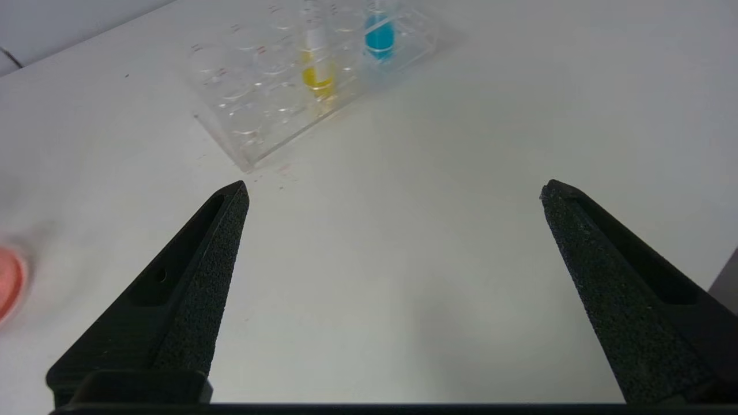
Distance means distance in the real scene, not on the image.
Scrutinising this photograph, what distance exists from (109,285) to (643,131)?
0.480 m

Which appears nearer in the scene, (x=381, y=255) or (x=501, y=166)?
(x=381, y=255)

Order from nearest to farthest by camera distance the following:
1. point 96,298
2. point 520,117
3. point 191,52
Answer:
point 96,298 → point 520,117 → point 191,52

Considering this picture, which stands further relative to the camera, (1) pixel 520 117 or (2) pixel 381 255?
(1) pixel 520 117

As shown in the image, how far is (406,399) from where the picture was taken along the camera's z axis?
23.9cm

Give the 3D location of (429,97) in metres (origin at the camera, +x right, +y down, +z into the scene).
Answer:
(0.063, -0.106, 0.368)

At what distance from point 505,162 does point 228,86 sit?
0.277 meters

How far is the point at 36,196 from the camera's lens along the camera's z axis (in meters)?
0.308

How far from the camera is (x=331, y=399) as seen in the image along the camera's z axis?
0.786ft

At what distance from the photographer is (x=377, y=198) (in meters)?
0.312

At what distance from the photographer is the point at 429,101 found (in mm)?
367

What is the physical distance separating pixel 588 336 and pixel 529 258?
0.065 metres

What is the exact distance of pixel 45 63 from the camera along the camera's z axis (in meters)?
0.381

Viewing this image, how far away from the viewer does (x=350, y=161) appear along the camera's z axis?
0.330 m

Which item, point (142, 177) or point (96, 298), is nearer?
point (96, 298)

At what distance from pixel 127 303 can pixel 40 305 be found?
0.275 metres

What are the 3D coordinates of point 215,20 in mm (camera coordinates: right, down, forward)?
(-169, -209, 418)

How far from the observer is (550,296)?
0.273 m

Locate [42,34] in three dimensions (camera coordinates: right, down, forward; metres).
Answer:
(-0.327, -0.172, 0.374)

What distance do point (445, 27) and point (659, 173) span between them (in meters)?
0.260

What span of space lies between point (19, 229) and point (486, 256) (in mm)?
370

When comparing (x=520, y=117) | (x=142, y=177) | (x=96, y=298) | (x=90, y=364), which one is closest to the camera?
(x=90, y=364)

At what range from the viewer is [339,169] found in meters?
0.326
